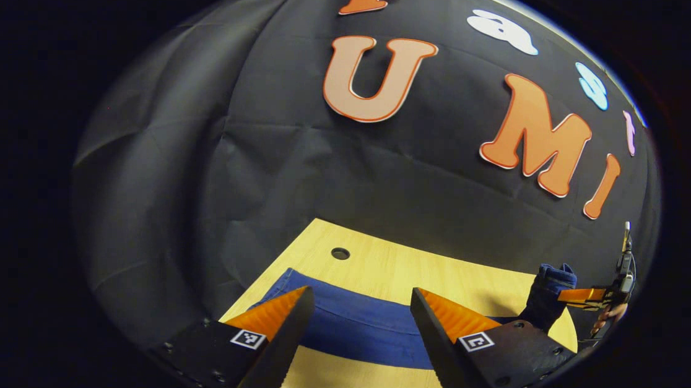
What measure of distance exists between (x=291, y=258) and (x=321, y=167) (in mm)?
344

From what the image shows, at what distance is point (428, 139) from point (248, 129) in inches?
22.41

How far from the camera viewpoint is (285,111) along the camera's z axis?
57.2cm

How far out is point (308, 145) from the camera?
2.056ft

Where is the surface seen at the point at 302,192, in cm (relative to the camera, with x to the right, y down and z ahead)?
(-15.8, -0.6, 71.3)

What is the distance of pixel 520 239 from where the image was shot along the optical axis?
0.493m

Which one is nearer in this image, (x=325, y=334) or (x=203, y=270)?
(x=325, y=334)

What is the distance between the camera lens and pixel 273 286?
396 millimetres

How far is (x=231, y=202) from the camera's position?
66.9 cm

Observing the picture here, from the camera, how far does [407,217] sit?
24.93 inches

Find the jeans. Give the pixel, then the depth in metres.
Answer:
(358,327), 0.327 metres

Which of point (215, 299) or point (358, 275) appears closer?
point (358, 275)

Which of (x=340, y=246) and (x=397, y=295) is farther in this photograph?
(x=340, y=246)

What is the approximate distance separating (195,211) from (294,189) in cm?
39.8

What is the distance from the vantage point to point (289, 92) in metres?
0.539

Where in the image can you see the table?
(402, 271)

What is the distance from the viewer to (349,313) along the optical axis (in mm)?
365

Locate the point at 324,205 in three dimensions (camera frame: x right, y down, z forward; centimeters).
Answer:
(-7.8, 4.5, 71.7)

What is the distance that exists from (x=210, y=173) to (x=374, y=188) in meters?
0.582
